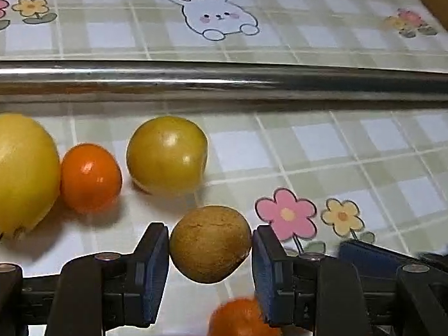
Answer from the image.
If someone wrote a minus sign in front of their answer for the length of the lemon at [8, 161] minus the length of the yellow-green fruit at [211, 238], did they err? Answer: yes
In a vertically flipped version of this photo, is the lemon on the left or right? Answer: left
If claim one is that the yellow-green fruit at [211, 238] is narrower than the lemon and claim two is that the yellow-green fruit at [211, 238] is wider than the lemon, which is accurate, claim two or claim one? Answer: claim one
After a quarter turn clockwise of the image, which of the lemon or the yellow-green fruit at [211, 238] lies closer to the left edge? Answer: the yellow-green fruit
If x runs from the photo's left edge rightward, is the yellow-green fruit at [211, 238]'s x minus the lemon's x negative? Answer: no
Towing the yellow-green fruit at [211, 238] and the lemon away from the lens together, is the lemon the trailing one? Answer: no
